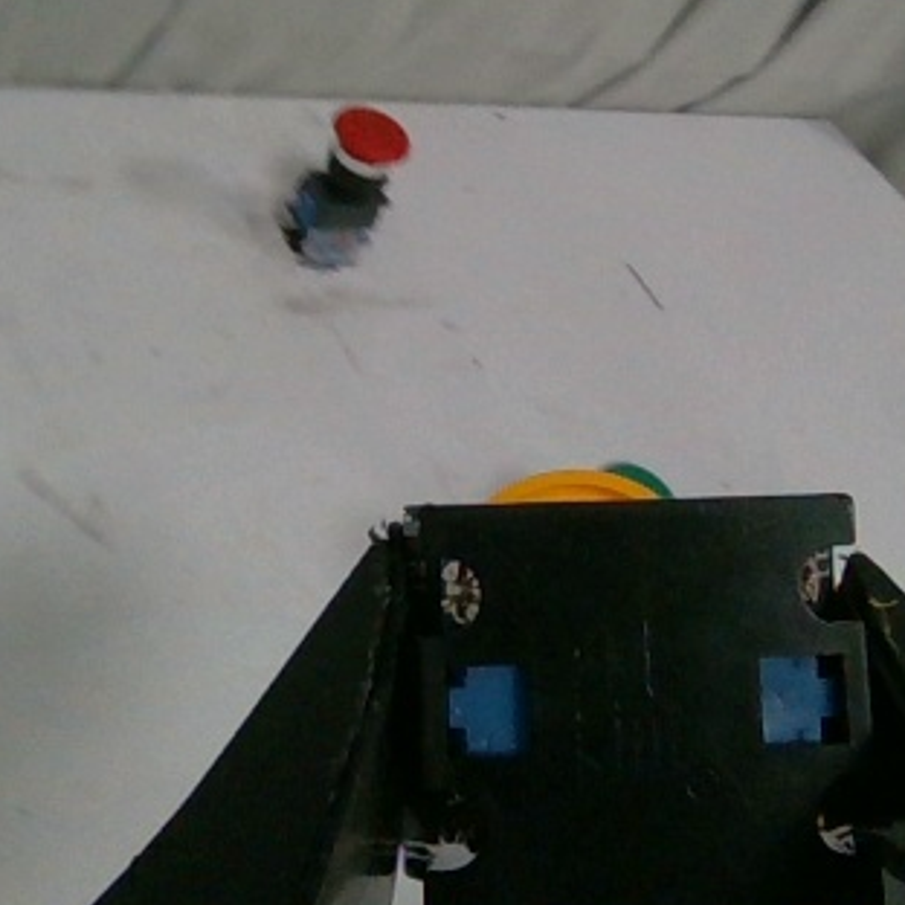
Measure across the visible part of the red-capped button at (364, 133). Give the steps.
True size ≈ 3.7 cm
Edges: (335, 119), (408, 155)
Apparent size = √((408 - 335)² + (155 - 119)²) = 81 px
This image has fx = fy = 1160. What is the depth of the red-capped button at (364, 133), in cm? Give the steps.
Distance = focal length · true size / apparent size = 1160 · 3.7 / 81 = 53.0 cm
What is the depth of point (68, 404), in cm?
44.1
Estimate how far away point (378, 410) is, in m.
0.518
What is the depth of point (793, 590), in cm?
8.4
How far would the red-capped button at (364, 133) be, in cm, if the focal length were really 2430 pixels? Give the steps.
Distance = focal length · true size / apparent size = 2430 · 3.7 / 81 = 111.0 cm
